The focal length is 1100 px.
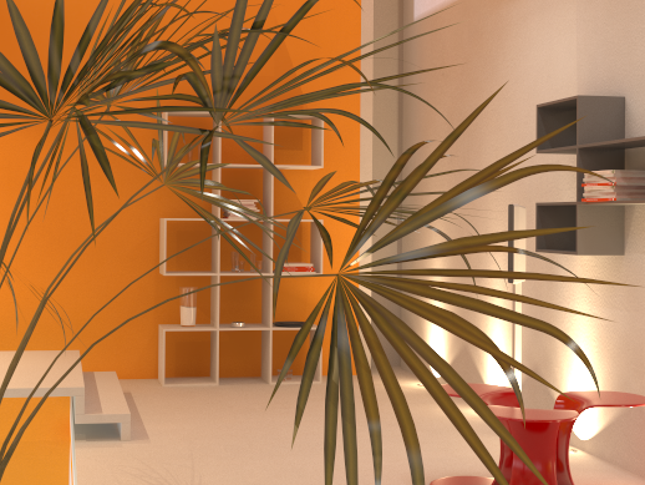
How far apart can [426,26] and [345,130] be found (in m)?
1.01

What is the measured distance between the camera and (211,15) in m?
8.39

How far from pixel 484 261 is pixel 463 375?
2.92 ft

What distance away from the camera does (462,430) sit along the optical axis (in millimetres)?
2054

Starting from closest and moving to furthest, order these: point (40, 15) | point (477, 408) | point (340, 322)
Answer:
point (477, 408)
point (340, 322)
point (40, 15)

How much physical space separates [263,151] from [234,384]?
1.78 metres

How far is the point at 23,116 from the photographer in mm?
2311

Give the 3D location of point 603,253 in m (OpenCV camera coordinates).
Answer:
(1.39, 0.05, 5.54)

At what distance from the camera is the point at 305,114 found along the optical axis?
9.84 feet

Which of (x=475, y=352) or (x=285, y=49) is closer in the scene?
(x=475, y=352)

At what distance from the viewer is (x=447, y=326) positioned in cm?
222

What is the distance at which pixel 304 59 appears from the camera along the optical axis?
28.1 ft

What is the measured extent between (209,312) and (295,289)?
691 mm

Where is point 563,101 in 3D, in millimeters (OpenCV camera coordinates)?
(1224, -718, 5661)

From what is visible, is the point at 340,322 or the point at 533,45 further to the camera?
the point at 533,45

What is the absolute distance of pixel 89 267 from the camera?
8.22 m

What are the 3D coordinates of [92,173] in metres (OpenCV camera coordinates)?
(-1.73, -0.51, 8.21)

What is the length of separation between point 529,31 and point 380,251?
3.04 meters

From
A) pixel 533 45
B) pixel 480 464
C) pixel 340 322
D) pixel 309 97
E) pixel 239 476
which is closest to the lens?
pixel 340 322

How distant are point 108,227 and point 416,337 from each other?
6247mm

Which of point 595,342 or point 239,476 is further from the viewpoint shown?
point 595,342

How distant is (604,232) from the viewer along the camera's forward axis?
5542 millimetres

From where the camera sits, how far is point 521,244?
631cm
